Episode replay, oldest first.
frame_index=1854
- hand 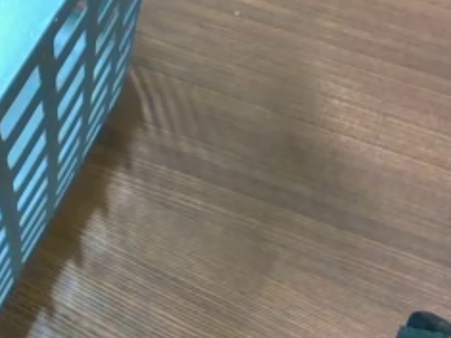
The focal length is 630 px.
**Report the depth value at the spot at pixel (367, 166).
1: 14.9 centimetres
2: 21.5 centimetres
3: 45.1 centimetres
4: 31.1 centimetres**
3: 45.1 centimetres

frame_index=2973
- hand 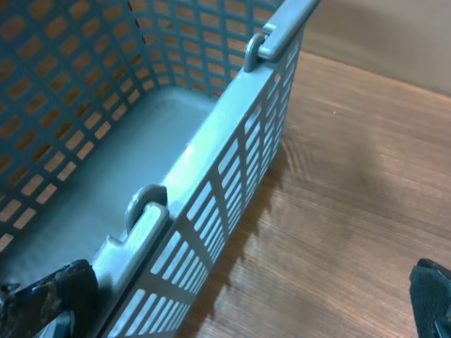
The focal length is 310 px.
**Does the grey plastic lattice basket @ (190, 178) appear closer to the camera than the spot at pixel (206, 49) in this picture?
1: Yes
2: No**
1: Yes

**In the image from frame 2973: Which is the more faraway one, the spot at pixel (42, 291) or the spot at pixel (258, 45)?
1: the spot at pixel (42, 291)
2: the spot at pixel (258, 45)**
2: the spot at pixel (258, 45)

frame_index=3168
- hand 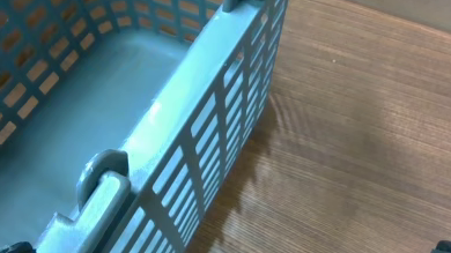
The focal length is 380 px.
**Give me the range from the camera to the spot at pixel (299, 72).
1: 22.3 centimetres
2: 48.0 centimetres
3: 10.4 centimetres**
2: 48.0 centimetres

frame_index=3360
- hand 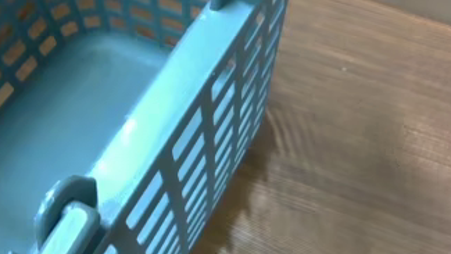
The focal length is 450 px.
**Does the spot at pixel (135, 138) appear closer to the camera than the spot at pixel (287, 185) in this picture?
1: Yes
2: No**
1: Yes

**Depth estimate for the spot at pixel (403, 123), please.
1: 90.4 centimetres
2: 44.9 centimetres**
2: 44.9 centimetres

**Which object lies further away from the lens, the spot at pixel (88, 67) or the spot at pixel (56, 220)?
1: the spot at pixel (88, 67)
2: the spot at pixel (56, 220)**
1: the spot at pixel (88, 67)

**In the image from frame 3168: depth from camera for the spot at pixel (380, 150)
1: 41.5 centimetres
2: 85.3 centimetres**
1: 41.5 centimetres

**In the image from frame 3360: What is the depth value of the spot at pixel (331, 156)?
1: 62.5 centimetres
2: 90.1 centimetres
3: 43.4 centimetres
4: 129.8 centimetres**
3: 43.4 centimetres

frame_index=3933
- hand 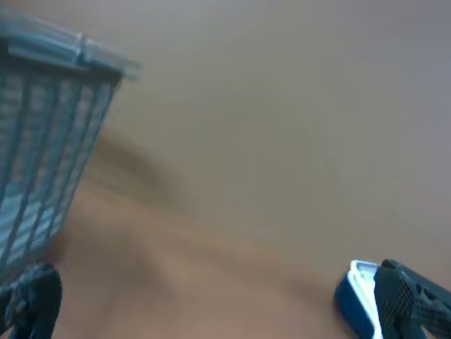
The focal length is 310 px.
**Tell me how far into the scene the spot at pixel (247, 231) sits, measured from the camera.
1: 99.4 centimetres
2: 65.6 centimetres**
2: 65.6 centimetres

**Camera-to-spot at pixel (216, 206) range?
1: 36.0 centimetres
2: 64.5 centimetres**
2: 64.5 centimetres

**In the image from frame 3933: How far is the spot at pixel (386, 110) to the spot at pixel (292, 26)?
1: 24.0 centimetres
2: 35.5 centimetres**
1: 24.0 centimetres

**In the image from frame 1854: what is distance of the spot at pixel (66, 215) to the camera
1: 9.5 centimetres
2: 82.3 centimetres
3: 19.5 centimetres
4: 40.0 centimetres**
4: 40.0 centimetres

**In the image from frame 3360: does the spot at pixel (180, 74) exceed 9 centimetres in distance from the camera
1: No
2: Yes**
2: Yes

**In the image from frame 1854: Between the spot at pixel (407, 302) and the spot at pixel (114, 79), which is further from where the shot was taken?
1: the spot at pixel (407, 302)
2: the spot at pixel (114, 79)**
1: the spot at pixel (407, 302)

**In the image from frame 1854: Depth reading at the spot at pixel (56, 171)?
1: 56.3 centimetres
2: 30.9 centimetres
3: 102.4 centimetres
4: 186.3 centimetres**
2: 30.9 centimetres

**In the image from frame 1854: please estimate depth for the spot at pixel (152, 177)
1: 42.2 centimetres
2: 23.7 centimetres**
1: 42.2 centimetres

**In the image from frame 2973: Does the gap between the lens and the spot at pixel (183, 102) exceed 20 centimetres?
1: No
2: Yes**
2: Yes

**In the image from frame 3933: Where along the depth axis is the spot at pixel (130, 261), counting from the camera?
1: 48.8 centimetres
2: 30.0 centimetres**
1: 48.8 centimetres

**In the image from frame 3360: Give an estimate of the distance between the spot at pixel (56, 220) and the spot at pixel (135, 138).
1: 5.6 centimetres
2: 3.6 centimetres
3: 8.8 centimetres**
2: 3.6 centimetres

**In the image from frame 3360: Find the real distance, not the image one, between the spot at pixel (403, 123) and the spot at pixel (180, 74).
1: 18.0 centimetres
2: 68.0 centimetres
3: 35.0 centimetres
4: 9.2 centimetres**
3: 35.0 centimetres

